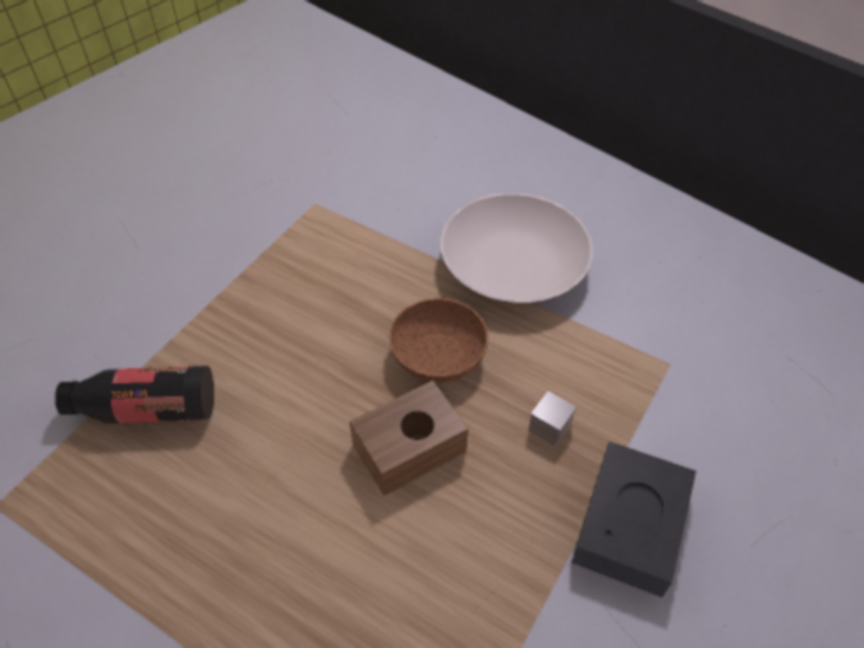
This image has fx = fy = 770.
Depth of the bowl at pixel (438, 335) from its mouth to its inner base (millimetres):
27mm
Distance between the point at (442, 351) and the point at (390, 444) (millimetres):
136mm
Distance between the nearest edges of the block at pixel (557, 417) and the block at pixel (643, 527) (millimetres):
39mm
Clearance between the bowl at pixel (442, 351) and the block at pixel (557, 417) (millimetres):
68mm
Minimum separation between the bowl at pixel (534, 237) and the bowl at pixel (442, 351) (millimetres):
19mm
